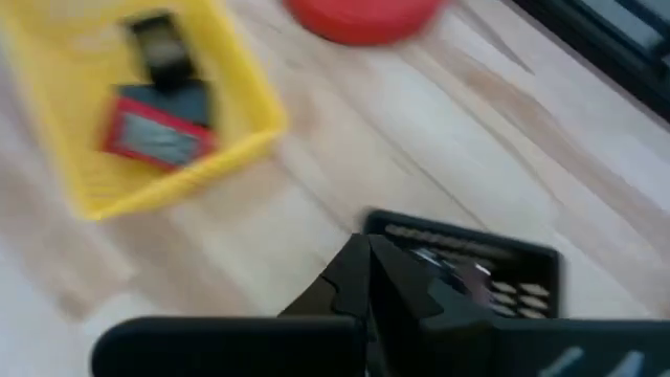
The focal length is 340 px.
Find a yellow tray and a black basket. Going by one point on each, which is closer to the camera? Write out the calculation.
Yellow tray: pixel (68, 47), depth ≈ 23.0 cm
Black basket: pixel (521, 263), depth ≈ 19.2 cm
Depths: 19.2 < 23.0
Closer to the camera: black basket
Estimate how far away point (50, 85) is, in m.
0.199
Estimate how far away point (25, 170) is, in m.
0.224
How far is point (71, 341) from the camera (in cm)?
20.0
